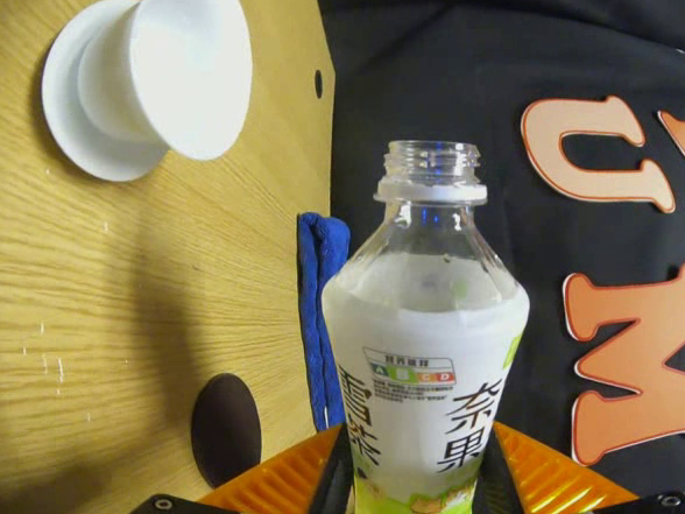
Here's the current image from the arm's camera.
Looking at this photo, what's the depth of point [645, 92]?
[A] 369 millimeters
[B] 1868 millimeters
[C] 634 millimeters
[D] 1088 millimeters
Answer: [C]
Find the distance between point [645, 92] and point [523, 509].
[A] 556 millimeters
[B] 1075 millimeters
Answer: [B]
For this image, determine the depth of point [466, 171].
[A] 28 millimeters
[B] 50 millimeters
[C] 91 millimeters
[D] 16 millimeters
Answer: [C]
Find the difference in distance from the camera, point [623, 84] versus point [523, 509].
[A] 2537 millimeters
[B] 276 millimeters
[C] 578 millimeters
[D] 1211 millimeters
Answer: [C]
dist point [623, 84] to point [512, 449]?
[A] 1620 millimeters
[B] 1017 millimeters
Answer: [B]
